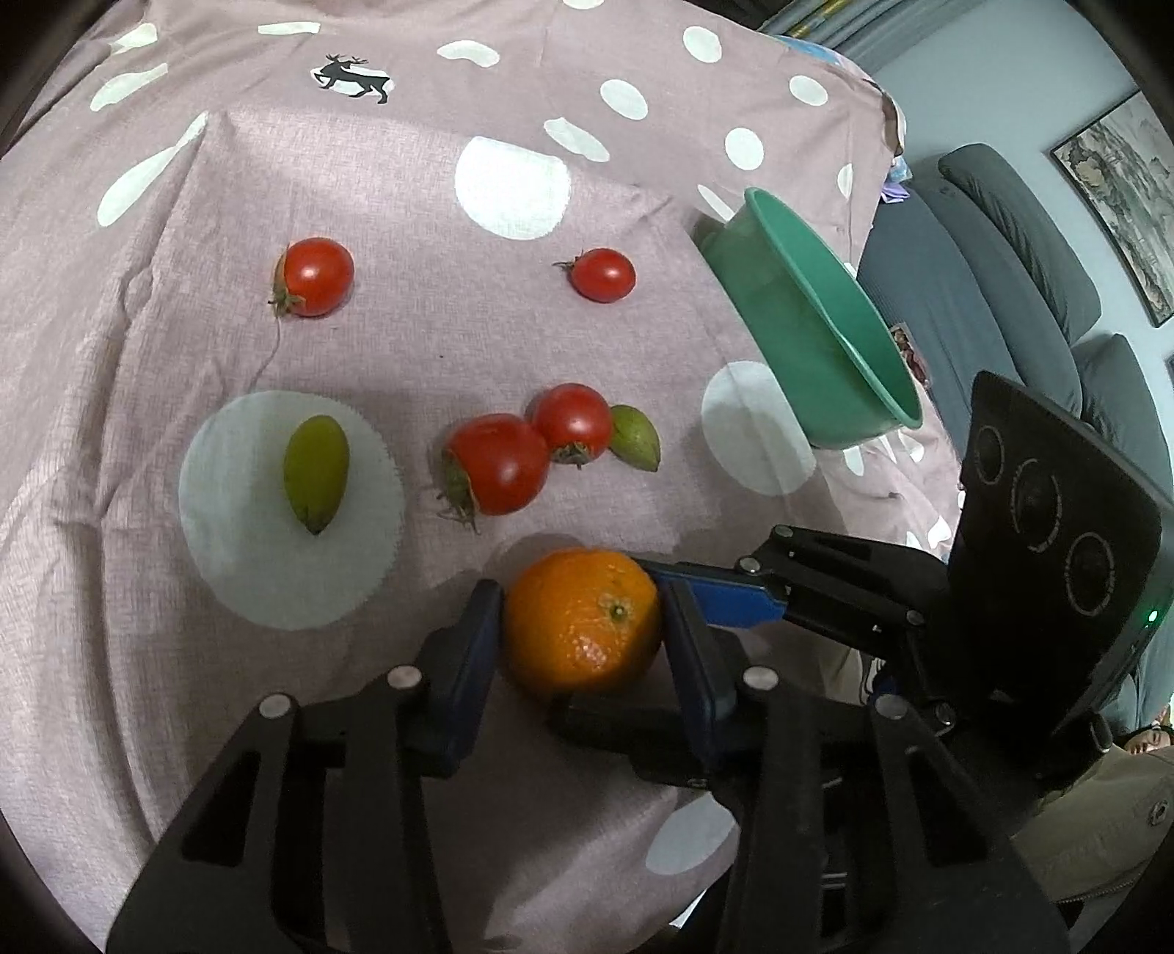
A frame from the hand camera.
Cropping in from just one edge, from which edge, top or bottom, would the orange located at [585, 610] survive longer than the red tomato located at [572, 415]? top
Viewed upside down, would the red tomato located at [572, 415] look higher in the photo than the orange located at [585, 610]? no
